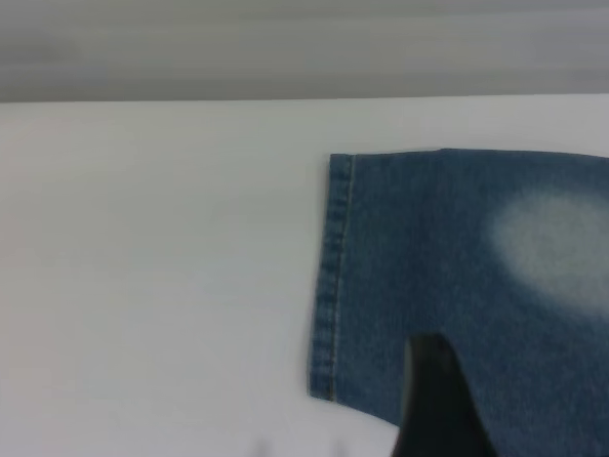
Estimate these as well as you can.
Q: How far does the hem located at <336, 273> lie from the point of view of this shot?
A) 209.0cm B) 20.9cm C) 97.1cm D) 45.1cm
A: D
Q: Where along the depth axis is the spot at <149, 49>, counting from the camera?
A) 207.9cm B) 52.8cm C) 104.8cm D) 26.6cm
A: B
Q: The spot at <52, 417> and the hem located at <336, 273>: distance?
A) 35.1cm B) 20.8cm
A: B
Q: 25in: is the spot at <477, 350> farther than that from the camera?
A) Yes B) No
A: B
